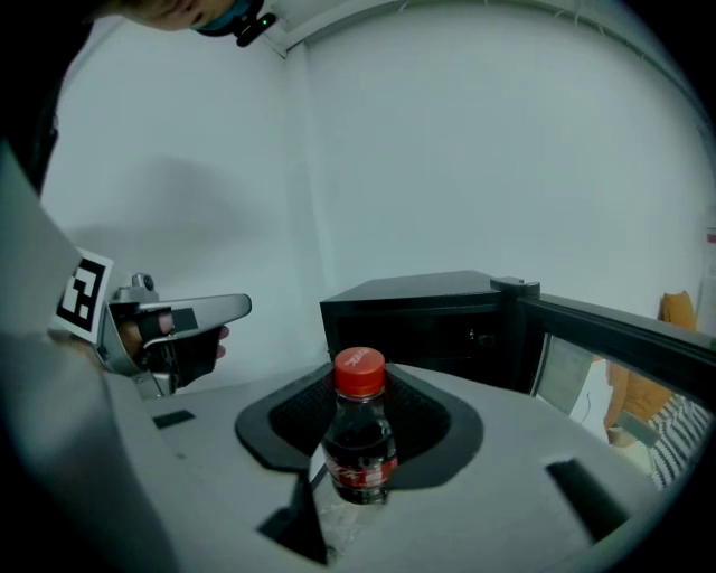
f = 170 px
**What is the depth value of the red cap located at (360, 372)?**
Approximately 0.087 m

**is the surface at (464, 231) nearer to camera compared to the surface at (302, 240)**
Yep

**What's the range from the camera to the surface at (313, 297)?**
Approximately 0.695 m

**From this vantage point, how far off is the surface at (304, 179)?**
Approximately 0.677 m

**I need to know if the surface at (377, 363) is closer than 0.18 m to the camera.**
Yep

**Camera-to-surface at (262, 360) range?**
Approximately 0.513 m

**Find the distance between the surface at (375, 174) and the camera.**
Approximately 0.577 m

